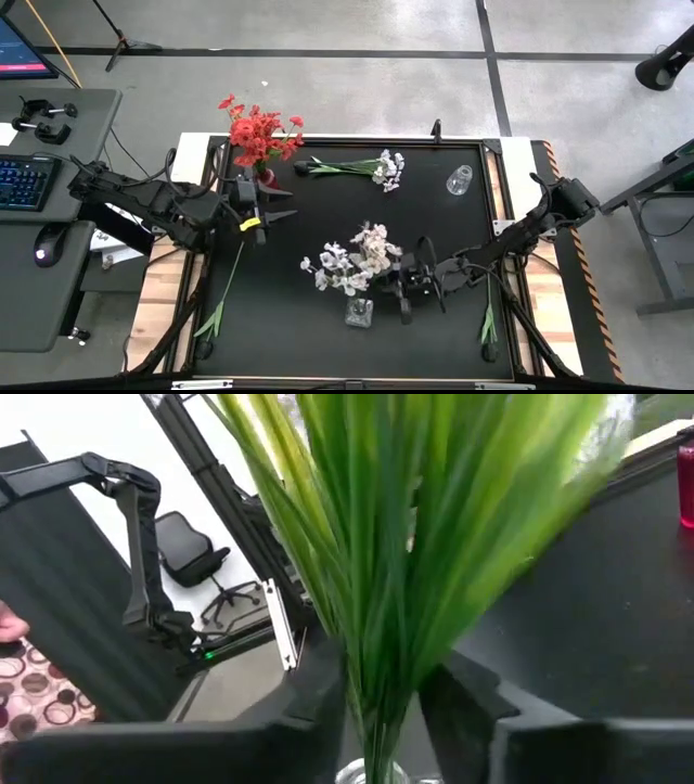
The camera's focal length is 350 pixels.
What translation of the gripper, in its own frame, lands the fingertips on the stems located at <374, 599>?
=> That's 0.6 centimeters left, 2.4 centimeters up and 1.9 centimeters back.
